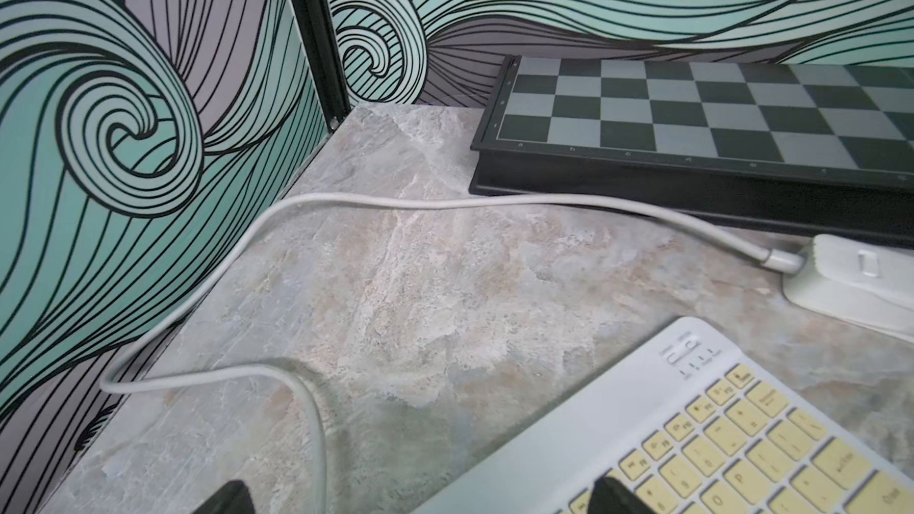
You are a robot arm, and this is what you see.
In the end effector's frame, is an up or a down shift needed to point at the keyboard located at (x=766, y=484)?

down

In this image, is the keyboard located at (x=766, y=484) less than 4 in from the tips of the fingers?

no

